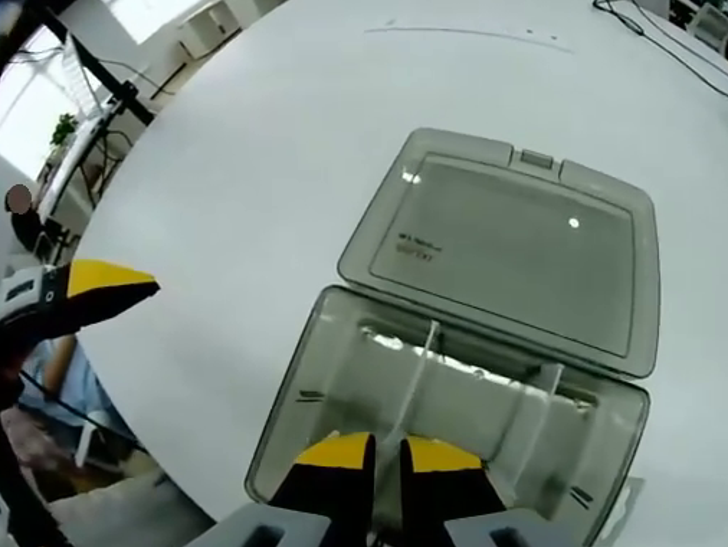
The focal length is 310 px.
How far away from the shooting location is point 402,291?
140mm

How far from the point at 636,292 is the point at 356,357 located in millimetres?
161

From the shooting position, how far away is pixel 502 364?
0.455ft

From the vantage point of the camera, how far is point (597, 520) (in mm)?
65

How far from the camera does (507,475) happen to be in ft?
0.387

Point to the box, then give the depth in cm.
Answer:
(304, 402), 14.4 cm

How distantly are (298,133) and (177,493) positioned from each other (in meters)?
0.340

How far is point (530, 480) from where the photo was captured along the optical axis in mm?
113

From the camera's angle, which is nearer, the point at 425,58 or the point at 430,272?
the point at 430,272

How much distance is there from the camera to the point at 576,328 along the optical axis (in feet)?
0.383

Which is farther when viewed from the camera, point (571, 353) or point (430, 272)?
point (430, 272)

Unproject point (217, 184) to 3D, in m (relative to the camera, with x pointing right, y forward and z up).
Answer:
(-0.149, 0.277, 0.092)

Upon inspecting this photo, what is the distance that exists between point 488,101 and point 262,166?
0.211 metres

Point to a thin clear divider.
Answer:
(417, 374)

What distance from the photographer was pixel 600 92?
7.64 inches

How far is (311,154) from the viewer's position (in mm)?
248

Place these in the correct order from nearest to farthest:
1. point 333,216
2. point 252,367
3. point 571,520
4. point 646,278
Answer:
point 571,520, point 646,278, point 252,367, point 333,216

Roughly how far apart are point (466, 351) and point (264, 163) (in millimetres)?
238

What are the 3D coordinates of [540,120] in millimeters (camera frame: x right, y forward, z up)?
(141, 197, 131)
